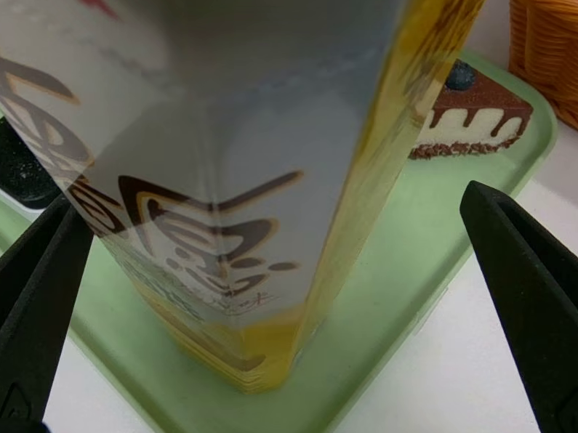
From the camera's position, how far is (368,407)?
209mm

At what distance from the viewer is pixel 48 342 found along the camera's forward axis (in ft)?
0.275

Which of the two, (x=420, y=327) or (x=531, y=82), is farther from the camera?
(x=531, y=82)

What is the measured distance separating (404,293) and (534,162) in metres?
0.101

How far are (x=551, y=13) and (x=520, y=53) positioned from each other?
62mm

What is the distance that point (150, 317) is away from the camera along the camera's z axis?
21.6 cm

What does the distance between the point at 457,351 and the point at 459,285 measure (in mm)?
33

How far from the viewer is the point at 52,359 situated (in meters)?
0.086

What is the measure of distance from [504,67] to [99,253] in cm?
26.6

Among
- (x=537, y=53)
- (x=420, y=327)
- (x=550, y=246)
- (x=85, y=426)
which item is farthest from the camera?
(x=537, y=53)

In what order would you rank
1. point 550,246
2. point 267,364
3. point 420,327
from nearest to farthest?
point 550,246 → point 267,364 → point 420,327

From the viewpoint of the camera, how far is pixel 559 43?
240mm

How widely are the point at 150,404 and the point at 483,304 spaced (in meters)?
0.161

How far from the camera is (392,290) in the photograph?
0.760ft

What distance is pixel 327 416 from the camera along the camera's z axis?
0.203 meters

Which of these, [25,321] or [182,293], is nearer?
[25,321]

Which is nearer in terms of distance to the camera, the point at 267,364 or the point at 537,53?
the point at 267,364

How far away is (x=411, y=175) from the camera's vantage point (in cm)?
26.3

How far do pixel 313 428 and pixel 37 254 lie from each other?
151mm

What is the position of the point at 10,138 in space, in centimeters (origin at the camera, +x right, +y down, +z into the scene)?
(-13.7, -3.9, 21.8)

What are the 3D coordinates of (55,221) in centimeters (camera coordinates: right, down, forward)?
(-5.0, 0.1, 9.6)

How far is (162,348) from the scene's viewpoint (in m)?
0.210

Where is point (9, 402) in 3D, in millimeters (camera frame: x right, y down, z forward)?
(-43, 29, 68)
